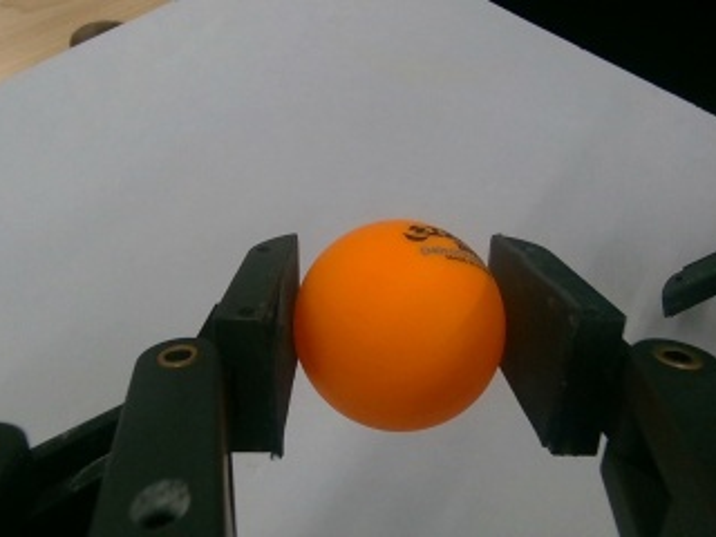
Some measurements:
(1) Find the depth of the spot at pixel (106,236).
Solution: 23.3cm.
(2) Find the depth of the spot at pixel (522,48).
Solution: 37.9cm.
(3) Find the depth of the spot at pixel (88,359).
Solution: 20.1cm.
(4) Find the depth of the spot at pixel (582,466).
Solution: 21.6cm.
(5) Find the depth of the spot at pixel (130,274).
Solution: 22.4cm.
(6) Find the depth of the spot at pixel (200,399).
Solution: 6.2cm.
